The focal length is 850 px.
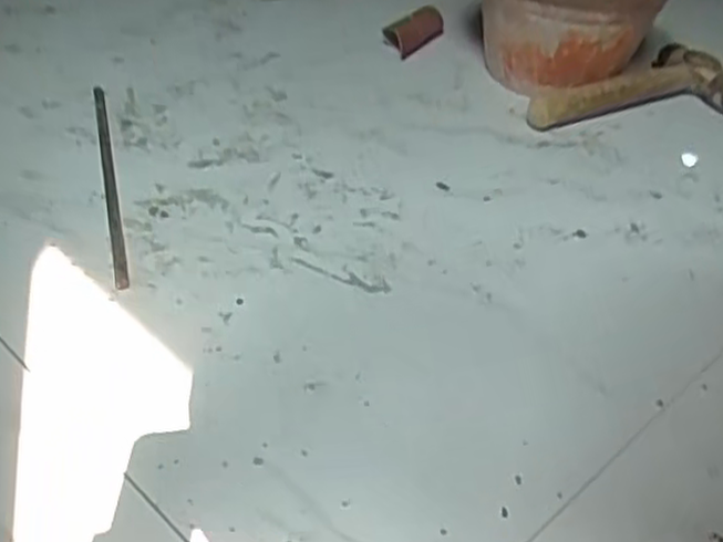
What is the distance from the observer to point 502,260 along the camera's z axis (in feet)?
2.499

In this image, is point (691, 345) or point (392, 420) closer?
point (392, 420)

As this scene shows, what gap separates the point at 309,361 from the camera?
62.3 cm

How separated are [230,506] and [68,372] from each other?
0.523 ft

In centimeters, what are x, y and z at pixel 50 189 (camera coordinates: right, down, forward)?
(-28.0, -7.3, 75.9)

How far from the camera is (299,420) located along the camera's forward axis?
578 millimetres

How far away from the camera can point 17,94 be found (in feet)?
3.050

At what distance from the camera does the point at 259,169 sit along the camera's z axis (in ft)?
2.757

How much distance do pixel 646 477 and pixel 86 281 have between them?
43.6 centimetres

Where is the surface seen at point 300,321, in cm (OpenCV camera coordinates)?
(-4.7, 3.9, 65.5)

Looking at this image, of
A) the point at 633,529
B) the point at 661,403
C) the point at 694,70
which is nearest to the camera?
the point at 633,529

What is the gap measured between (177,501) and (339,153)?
44.8 cm

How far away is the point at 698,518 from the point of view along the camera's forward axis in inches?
21.53

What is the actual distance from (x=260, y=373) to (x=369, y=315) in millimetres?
110

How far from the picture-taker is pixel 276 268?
2.352 ft

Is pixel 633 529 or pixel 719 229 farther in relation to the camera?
pixel 719 229

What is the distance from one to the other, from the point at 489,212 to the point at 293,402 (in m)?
0.314

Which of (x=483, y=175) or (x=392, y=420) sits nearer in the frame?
(x=392, y=420)

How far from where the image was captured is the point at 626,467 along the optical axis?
1.899 feet

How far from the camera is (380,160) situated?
0.861 meters

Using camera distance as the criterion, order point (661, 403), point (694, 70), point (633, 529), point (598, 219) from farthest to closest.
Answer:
1. point (694, 70)
2. point (598, 219)
3. point (661, 403)
4. point (633, 529)

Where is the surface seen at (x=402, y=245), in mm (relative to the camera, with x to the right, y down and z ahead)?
(36, -23, 749)

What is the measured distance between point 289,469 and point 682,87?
2.466ft
